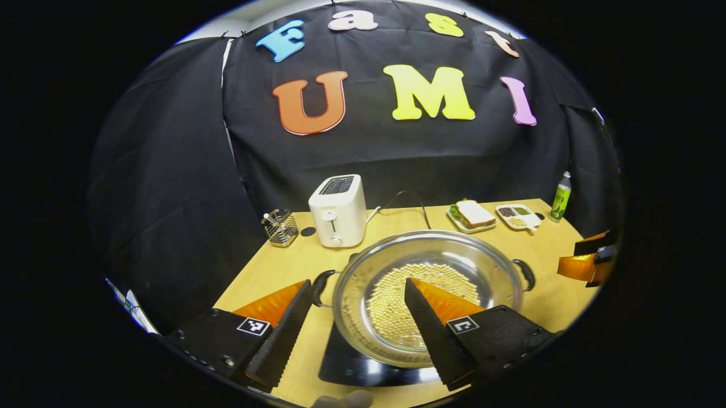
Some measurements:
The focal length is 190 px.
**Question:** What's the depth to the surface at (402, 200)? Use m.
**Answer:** 0.704

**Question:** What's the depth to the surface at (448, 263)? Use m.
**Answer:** 0.297

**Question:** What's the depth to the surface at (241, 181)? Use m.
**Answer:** 0.650

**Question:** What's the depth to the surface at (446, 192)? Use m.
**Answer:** 0.686

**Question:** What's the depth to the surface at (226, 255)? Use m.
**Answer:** 0.591

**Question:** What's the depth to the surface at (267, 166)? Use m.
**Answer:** 0.660

